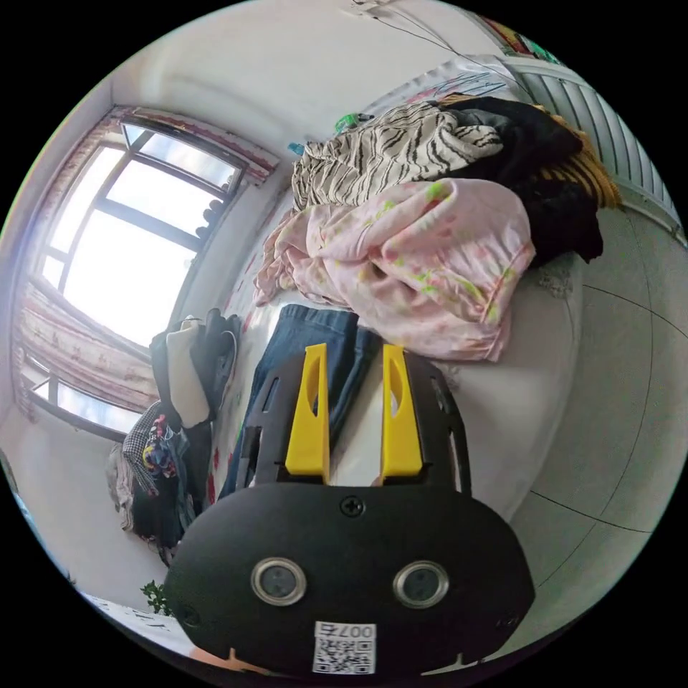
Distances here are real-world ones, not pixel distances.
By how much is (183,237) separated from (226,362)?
175.9 centimetres

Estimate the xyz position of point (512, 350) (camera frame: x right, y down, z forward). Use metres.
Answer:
(0.114, 0.000, 0.110)

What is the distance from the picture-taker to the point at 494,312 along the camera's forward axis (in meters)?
0.10

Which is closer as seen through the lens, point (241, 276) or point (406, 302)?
point (406, 302)

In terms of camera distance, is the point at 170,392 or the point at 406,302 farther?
the point at 170,392

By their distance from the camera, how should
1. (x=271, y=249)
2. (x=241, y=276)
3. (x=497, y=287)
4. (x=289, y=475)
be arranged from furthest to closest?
1. (x=241, y=276)
2. (x=271, y=249)
3. (x=497, y=287)
4. (x=289, y=475)

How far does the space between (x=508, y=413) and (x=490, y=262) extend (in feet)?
0.31

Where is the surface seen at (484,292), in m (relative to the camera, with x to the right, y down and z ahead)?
(0.081, -0.034, 0.098)

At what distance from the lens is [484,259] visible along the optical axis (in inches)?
3.74

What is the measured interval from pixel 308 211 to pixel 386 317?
0.29 meters

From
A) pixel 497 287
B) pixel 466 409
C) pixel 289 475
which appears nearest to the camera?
pixel 289 475

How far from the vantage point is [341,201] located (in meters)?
0.27

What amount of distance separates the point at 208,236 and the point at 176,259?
0.39 m

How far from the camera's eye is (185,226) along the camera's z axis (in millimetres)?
1398

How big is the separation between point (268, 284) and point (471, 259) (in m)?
0.47

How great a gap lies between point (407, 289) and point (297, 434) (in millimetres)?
129

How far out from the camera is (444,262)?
112 millimetres

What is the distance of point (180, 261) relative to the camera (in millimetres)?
1432

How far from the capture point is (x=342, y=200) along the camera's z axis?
0.27 meters

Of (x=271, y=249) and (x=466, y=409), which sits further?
(x=271, y=249)

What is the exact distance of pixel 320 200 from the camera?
33.9cm

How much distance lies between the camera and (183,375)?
0.53 m

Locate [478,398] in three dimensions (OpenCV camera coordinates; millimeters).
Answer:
(92, 34, 119)
